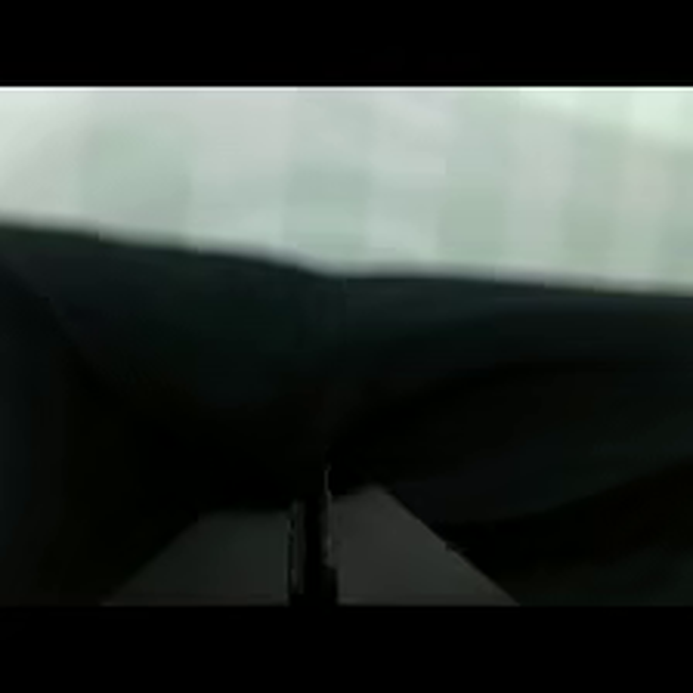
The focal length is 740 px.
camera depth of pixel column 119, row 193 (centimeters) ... 25.7
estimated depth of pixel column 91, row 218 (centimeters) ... 25.4
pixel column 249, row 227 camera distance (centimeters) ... 28.2
